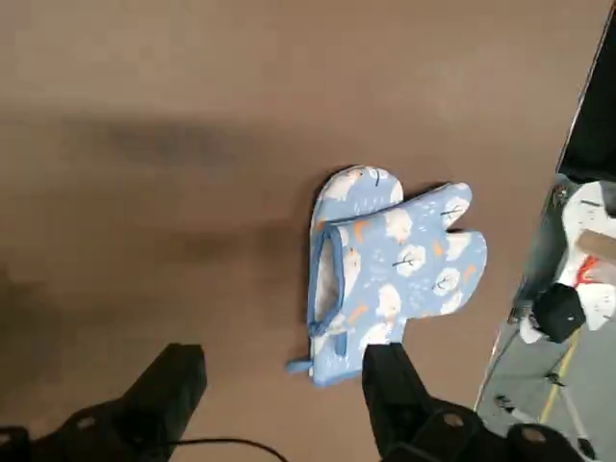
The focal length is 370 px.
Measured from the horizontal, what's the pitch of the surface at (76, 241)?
approx. 0 degrees
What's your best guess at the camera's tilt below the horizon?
approx. 59 degrees
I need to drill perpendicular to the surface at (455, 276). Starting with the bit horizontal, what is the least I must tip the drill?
approx. 86 degrees
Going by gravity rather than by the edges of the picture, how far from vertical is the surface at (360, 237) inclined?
approx. 67 degrees
